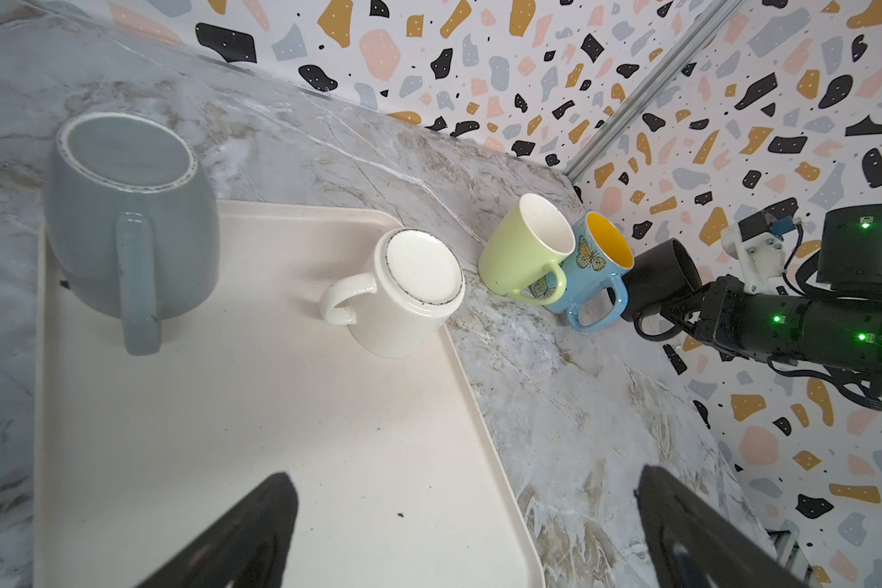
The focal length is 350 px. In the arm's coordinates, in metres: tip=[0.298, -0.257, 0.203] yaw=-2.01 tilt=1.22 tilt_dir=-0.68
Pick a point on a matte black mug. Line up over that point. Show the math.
Matte black mug: pixel (658, 279)
Spot straight below the gripper: (311, 548)
Error right in the picture ≈ 0.329 m
Error up in the picture ≈ 0.269 m
Picture right, in the arm's axes = (cos(yaw), sin(yaw)) = (cos(-2.01), sin(-2.01)) = (-0.425, -0.905)
Picture up, in the arm's axes = (-sin(yaw), cos(yaw)) = (0.905, -0.425)
Move = error right * picture right + error up * picture up = 0.329 * (-0.425, -0.905) + 0.269 * (0.905, -0.425) = (0.104, -0.412) m
New position = tip + move = (0.298, -0.257) + (0.104, -0.412) = (0.402, -0.669) m
Length of the move = sqrt(0.104^2 + (-0.412)^2) = 0.425 m
Lined up before the move (within 0.02 m)? 0.425 >= 0.02, so no
